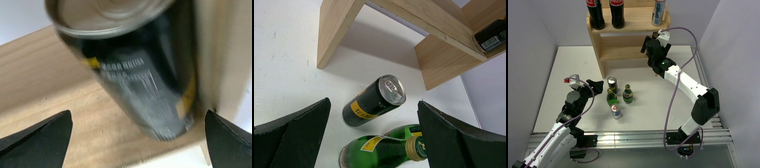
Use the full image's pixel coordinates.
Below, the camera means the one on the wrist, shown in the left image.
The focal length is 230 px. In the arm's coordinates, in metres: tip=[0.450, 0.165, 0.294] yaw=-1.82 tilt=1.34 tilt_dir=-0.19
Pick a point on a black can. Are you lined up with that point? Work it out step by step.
Black can: pixel (129, 48)
Spot straight below the gripper: (137, 117)
Error right in the image ≈ 0.018 m, after correcting for the viewing angle (in raw pixels, the point is left of the landing spot)
Error up in the image ≈ 0.001 m
Image right, in the arm's axes = (cos(yaw), sin(yaw)) = (cos(-1.82), sin(-1.82)) = (-0.247, -0.969)
Image up, in the arm's axes = (-sin(yaw), cos(yaw)) = (0.969, -0.247)
Move = error right × image right + error up × image up = 0.018 × (-0.247, -0.969) + 0.001 × (0.969, -0.247) = (-0.003, -0.018) m
New position = tip + move = (0.450, 0.165) + (-0.003, -0.018) = (0.447, 0.147) m
Length of the move = √((-0.003)² + (-0.018)²) = 0.018 m
Lined up (within 0.02 m)? 0.018 < 0.02, so yes
